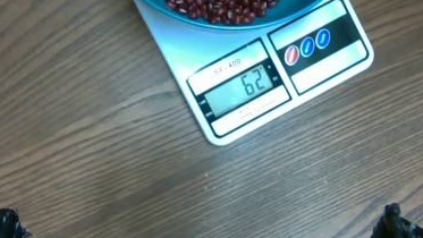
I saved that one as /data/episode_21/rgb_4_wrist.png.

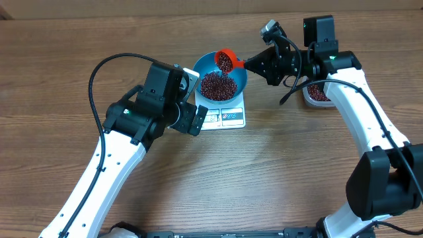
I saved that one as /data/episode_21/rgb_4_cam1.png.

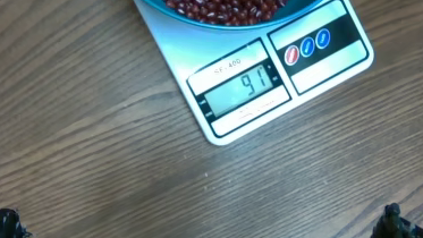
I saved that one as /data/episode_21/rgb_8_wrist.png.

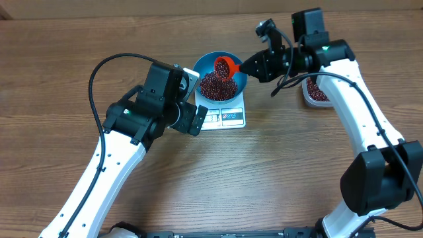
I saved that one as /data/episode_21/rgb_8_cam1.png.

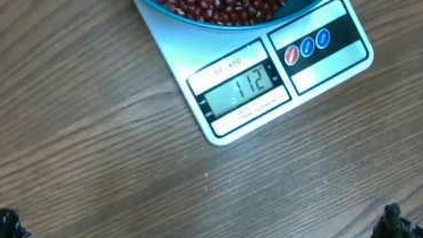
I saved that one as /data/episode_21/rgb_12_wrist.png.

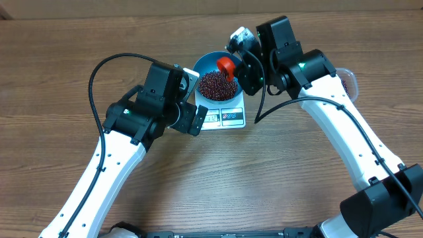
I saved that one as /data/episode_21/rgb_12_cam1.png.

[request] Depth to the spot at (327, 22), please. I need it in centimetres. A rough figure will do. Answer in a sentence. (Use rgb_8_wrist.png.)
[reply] In camera coordinates, the spot at (327, 22) has a depth of 29 centimetres.
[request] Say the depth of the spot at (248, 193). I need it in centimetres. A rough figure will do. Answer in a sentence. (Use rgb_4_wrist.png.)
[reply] The spot at (248, 193) lies at roughly 30 centimetres from the camera.
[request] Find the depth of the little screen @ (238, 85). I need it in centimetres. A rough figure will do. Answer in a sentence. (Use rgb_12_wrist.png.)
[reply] The image puts the little screen @ (238, 85) at a depth of 29 centimetres.
